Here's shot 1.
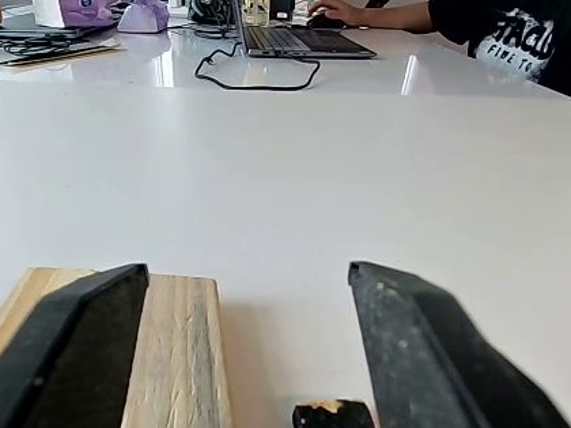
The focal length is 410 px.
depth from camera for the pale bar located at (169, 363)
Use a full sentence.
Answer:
The photo places the pale bar located at (169, 363) at a depth of 12.1 cm.
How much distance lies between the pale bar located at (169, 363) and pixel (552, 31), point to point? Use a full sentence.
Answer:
In the real scene, the pale bar located at (169, 363) and pixel (552, 31) are separated by 97.4 cm, point to point.
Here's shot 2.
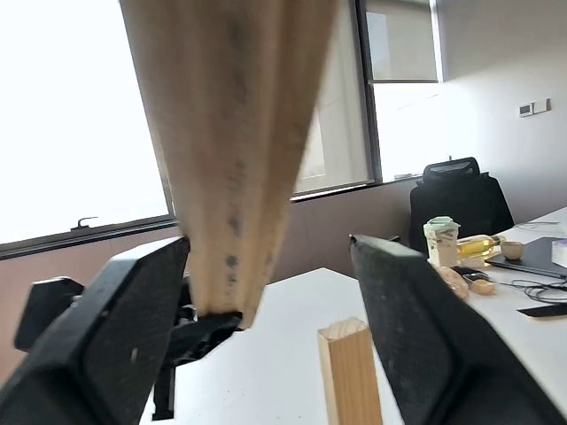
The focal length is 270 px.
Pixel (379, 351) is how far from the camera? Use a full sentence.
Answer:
Pixel (379, 351) has a depth from the camera of 8.4 cm.
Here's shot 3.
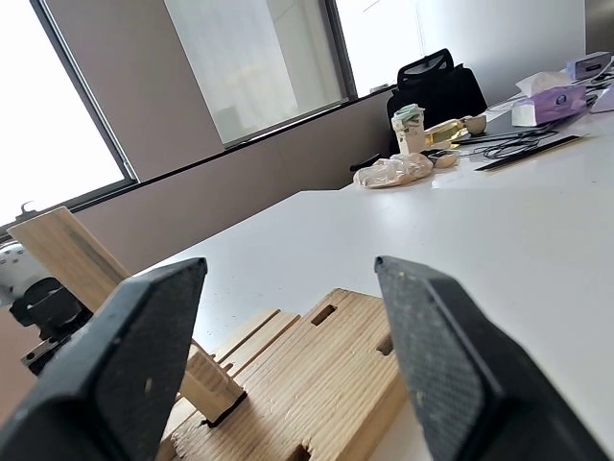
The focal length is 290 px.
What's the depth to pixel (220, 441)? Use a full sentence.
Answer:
Measured from the camera, pixel (220, 441) is 20.3 cm away.
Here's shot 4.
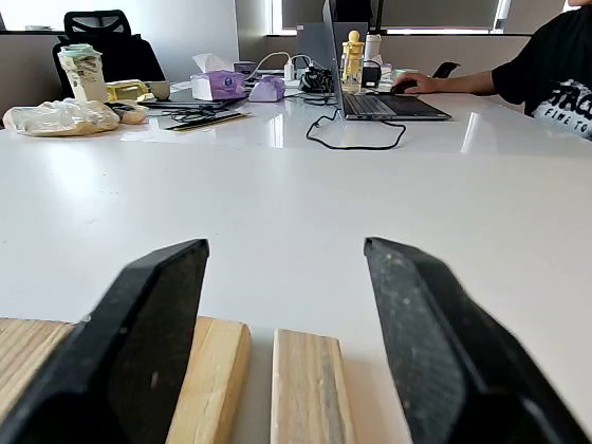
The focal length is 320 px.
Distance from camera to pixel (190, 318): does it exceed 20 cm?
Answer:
No.
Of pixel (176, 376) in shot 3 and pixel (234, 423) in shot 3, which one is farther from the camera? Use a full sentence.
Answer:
Of pixel (234, 423) in shot 3 and pixel (176, 376) in shot 3, the one farther from the camera is pixel (234, 423) in shot 3.
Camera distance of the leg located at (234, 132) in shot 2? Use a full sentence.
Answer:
From the lens, the leg located at (234, 132) in shot 2 is about 8.2 cm away.
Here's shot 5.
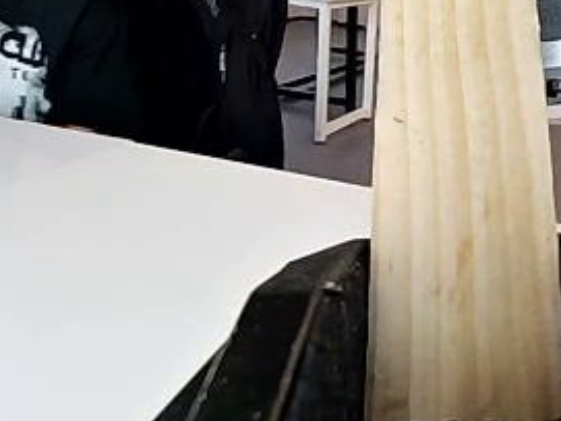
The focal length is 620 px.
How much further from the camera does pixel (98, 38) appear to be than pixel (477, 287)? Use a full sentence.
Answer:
Measured from the camera, pixel (98, 38) sits behind pixel (477, 287) by 96.0 cm.
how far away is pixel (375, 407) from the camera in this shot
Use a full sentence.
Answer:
Measured from the camera, pixel (375, 407) is 8.3 cm away.
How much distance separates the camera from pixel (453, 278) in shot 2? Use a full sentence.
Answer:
Along the camera's viewing axis, pixel (453, 278) in shot 2 is 64.7 cm out.
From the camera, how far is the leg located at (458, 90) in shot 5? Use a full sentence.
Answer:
From where the picture was taken, the leg located at (458, 90) in shot 5 is about 9.8 cm away.
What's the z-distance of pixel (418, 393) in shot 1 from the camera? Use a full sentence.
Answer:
The depth at pixel (418, 393) in shot 1 is 6.4 cm.
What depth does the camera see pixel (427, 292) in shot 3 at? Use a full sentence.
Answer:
The range from the camera to pixel (427, 292) in shot 3 is 6.8 cm.
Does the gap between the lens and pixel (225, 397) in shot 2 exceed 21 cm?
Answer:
Yes.
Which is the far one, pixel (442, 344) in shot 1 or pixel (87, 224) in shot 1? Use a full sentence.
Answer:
Of pixel (442, 344) in shot 1 and pixel (87, 224) in shot 1, the one farther from the camera is pixel (87, 224) in shot 1.
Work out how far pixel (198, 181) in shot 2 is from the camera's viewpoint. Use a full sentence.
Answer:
The estimated depth of pixel (198, 181) in shot 2 from the camera is 9.1 cm.
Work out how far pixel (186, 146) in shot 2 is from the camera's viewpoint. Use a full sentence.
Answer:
From where the picture was taken, pixel (186, 146) in shot 2 is about 8.5 cm away.
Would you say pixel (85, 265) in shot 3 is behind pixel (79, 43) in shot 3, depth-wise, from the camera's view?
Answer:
No.
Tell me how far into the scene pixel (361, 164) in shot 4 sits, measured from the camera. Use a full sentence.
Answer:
The camera sees pixel (361, 164) in shot 4 at a depth of 42.6 cm.
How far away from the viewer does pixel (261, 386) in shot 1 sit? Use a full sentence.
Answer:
The camera's distance to pixel (261, 386) in shot 1 comes out to 14.6 cm.
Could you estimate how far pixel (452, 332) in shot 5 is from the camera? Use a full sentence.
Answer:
Pixel (452, 332) in shot 5 appears at a camera distance of 8.2 cm.
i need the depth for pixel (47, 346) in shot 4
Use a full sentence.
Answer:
Along the camera's viewing axis, pixel (47, 346) in shot 4 is 14.5 cm out.
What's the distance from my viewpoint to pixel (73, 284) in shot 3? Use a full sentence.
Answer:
The depth of pixel (73, 284) in shot 3 is 20.0 cm.
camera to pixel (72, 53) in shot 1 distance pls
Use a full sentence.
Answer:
Seen from the camera, pixel (72, 53) in shot 1 lies at a depth of 64.1 cm.
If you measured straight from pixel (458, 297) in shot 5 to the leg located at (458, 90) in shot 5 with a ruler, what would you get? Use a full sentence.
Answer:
The vector from pixel (458, 297) in shot 5 to the leg located at (458, 90) in shot 5 has a length of 3.5 cm.
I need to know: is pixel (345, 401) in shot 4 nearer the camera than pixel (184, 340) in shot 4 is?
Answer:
No.
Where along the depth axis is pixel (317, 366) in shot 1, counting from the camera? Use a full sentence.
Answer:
Looking through the camera, pixel (317, 366) in shot 1 is about 15.6 cm away.
